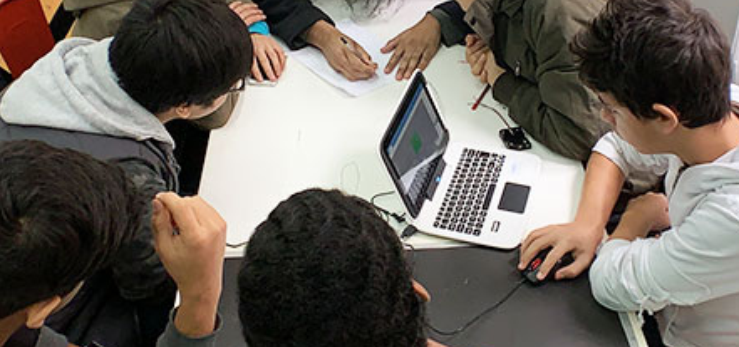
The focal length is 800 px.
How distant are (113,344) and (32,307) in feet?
1.39

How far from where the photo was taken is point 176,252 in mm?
1107

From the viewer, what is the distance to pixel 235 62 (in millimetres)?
1394

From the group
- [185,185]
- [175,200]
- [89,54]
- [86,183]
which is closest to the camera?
[86,183]

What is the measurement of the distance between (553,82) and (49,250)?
3.43ft

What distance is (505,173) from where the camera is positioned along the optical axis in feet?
5.16

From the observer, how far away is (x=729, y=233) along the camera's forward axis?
122cm

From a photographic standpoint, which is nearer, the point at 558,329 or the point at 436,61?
the point at 558,329

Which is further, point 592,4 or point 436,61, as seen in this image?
point 436,61

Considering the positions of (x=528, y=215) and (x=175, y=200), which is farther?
(x=528, y=215)

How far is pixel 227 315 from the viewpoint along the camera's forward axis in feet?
4.22

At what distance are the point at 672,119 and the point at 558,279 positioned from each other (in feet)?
1.02

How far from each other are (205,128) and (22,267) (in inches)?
32.6

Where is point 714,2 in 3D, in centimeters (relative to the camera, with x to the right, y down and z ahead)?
(97, -49, 241)

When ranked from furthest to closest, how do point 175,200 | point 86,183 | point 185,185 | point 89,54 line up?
point 185,185, point 89,54, point 175,200, point 86,183

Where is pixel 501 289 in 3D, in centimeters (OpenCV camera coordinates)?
(21, 18, 135)

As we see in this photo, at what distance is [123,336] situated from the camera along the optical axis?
1356 millimetres

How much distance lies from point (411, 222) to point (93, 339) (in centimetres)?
59

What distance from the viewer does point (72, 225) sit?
35.5 inches

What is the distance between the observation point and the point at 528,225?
1.47m

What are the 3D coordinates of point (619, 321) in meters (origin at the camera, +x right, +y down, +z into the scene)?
(0.38, 0.22, 1.31)

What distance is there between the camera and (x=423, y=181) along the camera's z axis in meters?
1.52

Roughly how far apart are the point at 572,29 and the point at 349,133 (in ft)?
1.57
